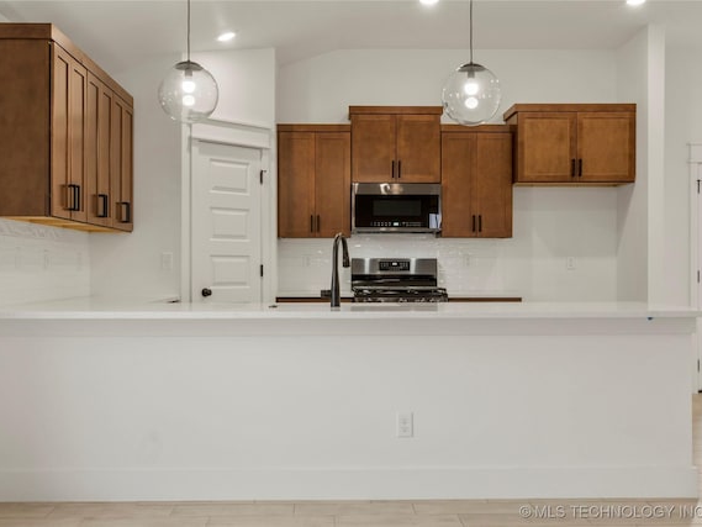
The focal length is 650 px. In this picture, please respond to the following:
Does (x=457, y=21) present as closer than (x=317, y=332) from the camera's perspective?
No

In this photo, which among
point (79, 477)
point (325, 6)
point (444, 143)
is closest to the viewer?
point (79, 477)

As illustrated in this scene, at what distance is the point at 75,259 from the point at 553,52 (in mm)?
4243

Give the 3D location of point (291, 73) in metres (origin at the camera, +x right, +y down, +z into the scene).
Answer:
(-0.51, -1.65, 5.66)

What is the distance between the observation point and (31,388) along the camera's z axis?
304 cm

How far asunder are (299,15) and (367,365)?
275 centimetres

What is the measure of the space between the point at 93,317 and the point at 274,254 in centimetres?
231

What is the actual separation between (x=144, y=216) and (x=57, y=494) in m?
2.18

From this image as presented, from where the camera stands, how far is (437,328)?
3.07m

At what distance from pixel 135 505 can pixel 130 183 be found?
2373 millimetres

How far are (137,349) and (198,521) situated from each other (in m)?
0.82

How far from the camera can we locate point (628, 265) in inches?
214

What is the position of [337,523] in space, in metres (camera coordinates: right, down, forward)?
(-0.06, 1.11, 2.79)

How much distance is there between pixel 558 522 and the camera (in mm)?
2815

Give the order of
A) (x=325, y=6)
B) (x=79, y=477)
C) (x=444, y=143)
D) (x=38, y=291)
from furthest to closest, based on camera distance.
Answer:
(x=444, y=143)
(x=325, y=6)
(x=38, y=291)
(x=79, y=477)

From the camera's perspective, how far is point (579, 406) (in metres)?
3.10

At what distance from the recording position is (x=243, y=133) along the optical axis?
16.5ft

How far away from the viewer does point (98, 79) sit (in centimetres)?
390

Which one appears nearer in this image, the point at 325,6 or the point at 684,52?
the point at 325,6

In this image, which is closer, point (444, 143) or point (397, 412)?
point (397, 412)

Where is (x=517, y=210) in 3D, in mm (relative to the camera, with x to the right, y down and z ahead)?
(1452, -463, 5701)

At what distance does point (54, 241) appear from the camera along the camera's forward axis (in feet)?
13.4

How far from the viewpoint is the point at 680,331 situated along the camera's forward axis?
10.2ft
